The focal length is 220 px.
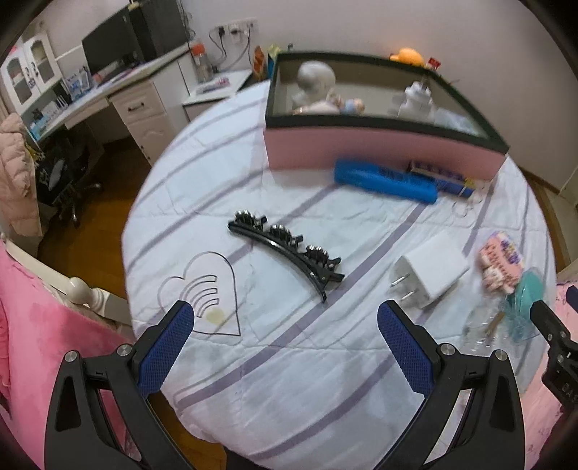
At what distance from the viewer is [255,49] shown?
83.2cm

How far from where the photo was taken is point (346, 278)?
0.476 ft

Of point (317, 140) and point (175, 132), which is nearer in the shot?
point (317, 140)

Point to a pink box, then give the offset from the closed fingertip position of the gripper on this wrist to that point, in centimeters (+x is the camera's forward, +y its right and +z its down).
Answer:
(361, 152), offset (4.9, 7.0, -11.1)

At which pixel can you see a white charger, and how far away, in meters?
[430, 275], 0.122 meters

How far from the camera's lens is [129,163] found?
4.641 ft

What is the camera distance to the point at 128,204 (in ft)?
3.884

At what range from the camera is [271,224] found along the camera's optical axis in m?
0.170

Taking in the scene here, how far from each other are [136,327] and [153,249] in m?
0.068

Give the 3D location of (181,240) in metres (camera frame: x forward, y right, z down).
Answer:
(0.169, -0.084, 0.002)

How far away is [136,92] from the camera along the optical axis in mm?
681

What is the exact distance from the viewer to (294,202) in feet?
0.590

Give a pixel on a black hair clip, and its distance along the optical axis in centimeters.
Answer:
(285,250), 15.3 centimeters

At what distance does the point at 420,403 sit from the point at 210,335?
0.493ft

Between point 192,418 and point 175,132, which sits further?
point 175,132

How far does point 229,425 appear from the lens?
10.1 cm

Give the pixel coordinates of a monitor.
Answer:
(119, 54)

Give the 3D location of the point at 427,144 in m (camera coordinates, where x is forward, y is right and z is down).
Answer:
(0.161, 0.132, -0.086)

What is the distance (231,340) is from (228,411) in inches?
1.95

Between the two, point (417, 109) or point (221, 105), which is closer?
point (417, 109)

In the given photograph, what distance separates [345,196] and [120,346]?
18.2cm

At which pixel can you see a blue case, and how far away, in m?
[383, 181], 0.174 m
